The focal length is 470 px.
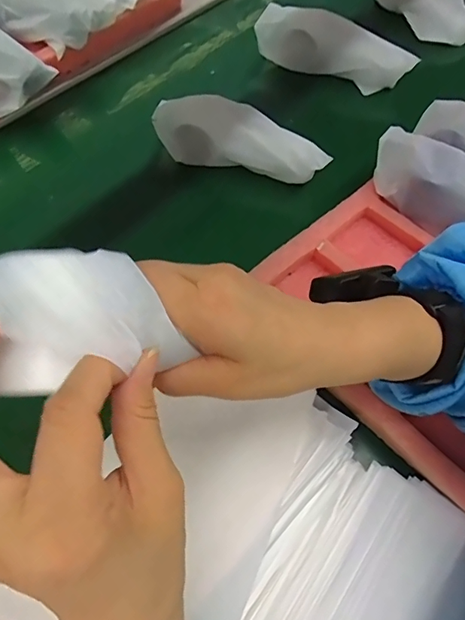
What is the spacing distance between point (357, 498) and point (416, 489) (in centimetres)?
4.7

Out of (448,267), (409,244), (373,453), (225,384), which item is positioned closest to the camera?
(225,384)

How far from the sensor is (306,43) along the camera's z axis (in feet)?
1.94

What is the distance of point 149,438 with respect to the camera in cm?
18.9

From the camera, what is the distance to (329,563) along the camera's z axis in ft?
1.12

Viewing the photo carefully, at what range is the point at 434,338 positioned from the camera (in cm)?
30.0

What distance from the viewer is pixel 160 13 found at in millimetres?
665

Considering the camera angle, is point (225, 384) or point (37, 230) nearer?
point (225, 384)

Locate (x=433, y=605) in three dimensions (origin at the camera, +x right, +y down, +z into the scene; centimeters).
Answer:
(14.3, 21.1, 33.2)

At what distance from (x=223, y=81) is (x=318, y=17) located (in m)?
0.14

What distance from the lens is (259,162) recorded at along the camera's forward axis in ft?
1.67

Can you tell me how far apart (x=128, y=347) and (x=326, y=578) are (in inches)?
10.19

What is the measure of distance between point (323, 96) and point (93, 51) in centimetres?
31.2

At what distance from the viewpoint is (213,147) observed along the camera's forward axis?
51.2 centimetres

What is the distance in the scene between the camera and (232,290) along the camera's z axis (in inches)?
9.39

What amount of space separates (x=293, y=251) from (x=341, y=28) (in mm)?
332

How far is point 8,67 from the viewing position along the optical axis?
50.8 cm

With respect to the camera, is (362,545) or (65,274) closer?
(65,274)

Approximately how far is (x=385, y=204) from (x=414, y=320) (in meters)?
0.21

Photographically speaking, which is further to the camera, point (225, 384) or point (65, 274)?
point (225, 384)

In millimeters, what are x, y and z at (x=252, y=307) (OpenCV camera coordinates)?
(10, -1, 239)

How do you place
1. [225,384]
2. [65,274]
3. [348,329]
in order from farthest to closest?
[348,329], [225,384], [65,274]

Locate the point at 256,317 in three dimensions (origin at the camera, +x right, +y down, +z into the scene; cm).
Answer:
(1.2, 0.4, 23.6)
